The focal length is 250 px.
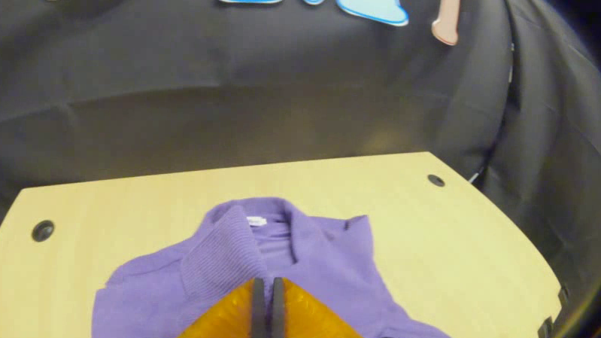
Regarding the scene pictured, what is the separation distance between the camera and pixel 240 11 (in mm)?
345

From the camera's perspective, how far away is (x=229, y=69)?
15.81 inches

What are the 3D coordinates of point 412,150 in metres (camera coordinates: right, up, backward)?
(0.339, 0.065, -0.669)

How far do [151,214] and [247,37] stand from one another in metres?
0.395

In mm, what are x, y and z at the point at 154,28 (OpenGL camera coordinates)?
(-250, 301, -307)

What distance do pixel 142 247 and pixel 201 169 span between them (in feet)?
0.817

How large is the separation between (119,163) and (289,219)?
38.8 cm

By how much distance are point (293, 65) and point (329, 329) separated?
0.470 metres

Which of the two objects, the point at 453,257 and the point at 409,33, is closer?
the point at 453,257

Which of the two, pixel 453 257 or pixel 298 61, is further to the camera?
pixel 298 61

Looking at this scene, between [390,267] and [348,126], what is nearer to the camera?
[390,267]

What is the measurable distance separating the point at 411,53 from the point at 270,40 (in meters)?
0.351

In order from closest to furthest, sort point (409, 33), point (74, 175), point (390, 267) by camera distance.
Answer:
point (390, 267)
point (74, 175)
point (409, 33)

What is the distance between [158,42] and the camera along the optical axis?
325 mm

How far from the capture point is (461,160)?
0.715 metres

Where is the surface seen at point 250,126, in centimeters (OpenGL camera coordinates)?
(-9.9, 10.0, -47.7)

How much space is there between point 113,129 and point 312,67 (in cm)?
42.8

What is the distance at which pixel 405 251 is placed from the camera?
34.2cm

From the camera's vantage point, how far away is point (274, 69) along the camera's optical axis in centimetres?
42.8

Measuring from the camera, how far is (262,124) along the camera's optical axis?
0.483m

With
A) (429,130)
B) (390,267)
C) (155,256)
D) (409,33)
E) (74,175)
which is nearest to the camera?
(155,256)

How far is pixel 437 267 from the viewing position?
31.5 centimetres

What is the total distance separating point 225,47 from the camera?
37.5 cm
